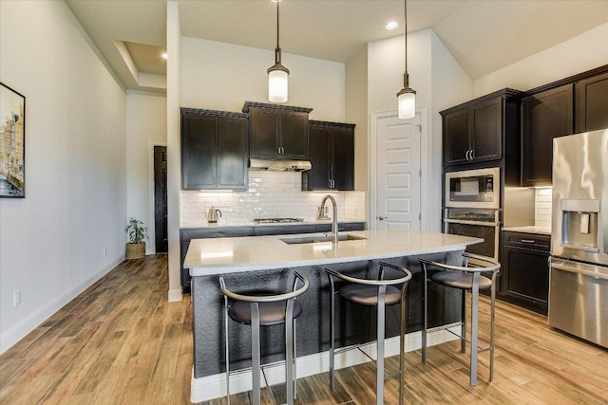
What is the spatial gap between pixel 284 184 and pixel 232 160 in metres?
0.97

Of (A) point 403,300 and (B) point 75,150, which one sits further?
(B) point 75,150

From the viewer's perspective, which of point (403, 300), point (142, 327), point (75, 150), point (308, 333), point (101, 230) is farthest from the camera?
point (101, 230)

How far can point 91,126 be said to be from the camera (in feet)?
14.0

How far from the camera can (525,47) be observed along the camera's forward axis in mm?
3766

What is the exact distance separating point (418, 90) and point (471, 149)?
1.12 m

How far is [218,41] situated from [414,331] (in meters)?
4.57

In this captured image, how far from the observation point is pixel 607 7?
3.00 meters

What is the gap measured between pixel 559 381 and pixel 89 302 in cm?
456

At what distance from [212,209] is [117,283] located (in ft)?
5.85

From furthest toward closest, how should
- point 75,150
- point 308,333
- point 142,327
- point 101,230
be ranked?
point 101,230 > point 75,150 > point 142,327 > point 308,333

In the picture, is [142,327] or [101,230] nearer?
[142,327]

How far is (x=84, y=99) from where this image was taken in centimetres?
401

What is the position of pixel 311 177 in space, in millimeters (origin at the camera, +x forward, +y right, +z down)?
(4711, 112, -388)

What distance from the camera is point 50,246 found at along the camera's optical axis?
3.12 meters

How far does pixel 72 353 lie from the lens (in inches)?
94.8

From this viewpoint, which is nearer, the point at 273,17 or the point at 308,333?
the point at 308,333

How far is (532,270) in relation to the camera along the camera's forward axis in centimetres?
325

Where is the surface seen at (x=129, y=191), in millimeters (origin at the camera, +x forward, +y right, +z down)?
(6191, -3603, -236)

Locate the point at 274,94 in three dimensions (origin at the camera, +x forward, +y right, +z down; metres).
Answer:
(2.22, -0.22, -0.80)

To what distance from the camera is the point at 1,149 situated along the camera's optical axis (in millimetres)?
2369

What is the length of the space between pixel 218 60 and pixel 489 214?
4332 mm

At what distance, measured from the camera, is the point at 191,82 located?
4.39 metres
